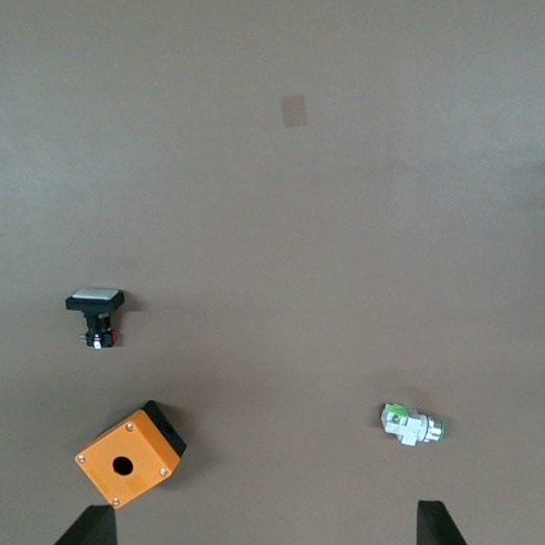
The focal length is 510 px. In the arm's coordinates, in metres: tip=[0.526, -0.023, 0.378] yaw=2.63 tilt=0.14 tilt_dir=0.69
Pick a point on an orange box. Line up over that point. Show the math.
Orange box: at (132, 457)
Where the gripper would land: (309, 302)
Error right in the image ≈ -0.181 m
Error up in the image ≈ -0.146 m
Image right, in the arm's axes = (cos(yaw), sin(yaw)) = (cos(2.63), sin(2.63)) = (-0.872, 0.490)
Image up, in the arm's axes = (-sin(yaw), cos(yaw)) = (-0.490, -0.872)
Move = error right × image right + error up × image up = -0.181 × (-0.872, 0.490) + (-0.146) × (-0.490, -0.872) = (0.229, 0.039) m
New position = tip + move = (0.526, -0.023) + (0.229, 0.039) = (0.755, 0.016) m
Distance to move = √(0.229² + 0.039²) = 0.232 m
Lined up before moving (within 0.02 m)? 0.232 ≥ 0.02, so no
